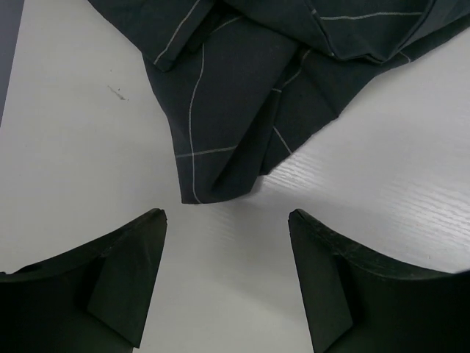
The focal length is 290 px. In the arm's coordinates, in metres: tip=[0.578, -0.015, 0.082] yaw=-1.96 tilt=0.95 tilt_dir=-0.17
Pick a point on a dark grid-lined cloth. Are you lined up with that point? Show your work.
Dark grid-lined cloth: pixel (250, 75)
Where the gripper would land if lowered straight down: (249, 206)
Error right in the picture ≈ 0.010 m
Error up in the picture ≈ 0.075 m
Picture right, in the arm's axes = (cos(yaw), sin(yaw)) = (cos(-1.96), sin(-1.96)) = (-0.379, -0.925)
Picture up, in the arm's axes = (-sin(yaw), cos(yaw)) = (0.925, -0.379)
Move = error right × picture right + error up × picture up = 0.010 × (-0.379, -0.925) + 0.075 × (0.925, -0.379) = (0.066, -0.038) m
New position = tip + move = (0.578, -0.015) + (0.066, -0.038) = (0.644, -0.053) m
Distance to move = √(0.066² + (-0.038)²) = 0.076 m
Lined up (within 0.02 m)? 0.076 ≥ 0.02, so no
